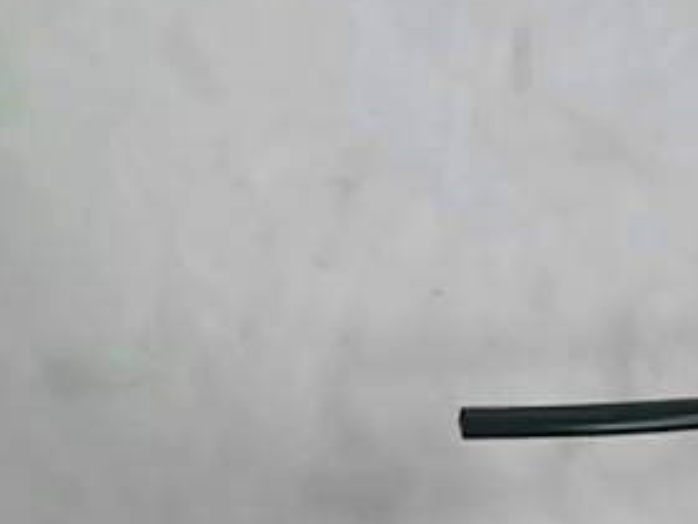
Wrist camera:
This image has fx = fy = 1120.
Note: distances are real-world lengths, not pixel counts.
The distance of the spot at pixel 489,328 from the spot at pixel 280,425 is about 3.3 cm.
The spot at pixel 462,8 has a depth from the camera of 17.7 cm.
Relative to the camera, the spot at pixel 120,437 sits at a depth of 16.2 cm.
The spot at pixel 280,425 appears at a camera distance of 16.1 cm.
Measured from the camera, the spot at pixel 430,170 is 17.1 cm away.
